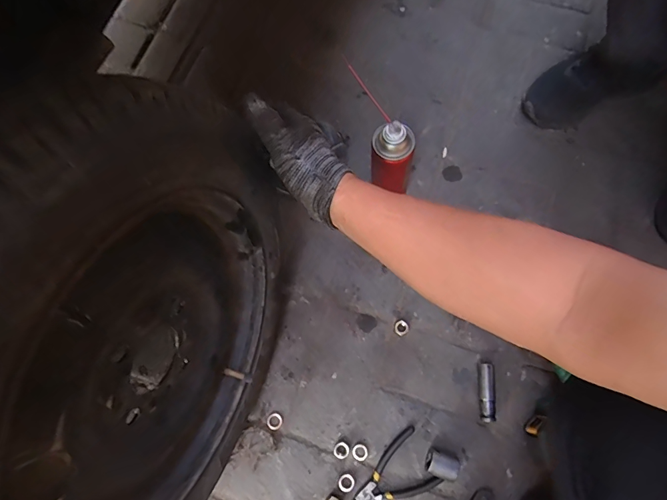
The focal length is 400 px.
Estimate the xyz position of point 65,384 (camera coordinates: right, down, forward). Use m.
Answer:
(-0.184, 0.093, 0.283)

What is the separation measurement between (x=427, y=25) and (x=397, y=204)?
0.571 m

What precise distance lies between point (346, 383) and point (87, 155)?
46.7 cm

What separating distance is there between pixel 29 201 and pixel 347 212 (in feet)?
0.755

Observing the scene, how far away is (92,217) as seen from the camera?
231mm

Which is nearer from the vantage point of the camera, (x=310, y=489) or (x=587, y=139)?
(x=310, y=489)

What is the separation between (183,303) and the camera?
1.312 feet

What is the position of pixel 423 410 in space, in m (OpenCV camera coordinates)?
(0.129, 0.230, 0.573)

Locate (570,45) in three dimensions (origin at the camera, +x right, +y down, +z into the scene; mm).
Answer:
(438, -378, 728)

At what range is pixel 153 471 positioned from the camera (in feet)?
1.293

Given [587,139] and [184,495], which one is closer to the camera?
[184,495]

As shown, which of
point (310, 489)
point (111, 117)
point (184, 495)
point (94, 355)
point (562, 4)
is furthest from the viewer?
point (562, 4)

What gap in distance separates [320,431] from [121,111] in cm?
48.5

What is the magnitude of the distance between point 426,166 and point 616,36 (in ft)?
1.047

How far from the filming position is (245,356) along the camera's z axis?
51.3 cm

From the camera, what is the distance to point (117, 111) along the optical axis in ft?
0.803

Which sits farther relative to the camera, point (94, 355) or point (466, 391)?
point (466, 391)

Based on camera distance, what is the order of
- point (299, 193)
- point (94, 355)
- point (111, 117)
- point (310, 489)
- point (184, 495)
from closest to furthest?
point (111, 117) → point (94, 355) → point (299, 193) → point (184, 495) → point (310, 489)

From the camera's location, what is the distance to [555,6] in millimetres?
779

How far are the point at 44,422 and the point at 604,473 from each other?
39.0cm

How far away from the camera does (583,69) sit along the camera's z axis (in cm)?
64.8

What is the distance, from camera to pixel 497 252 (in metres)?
0.301

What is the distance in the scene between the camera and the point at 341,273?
2.074 ft
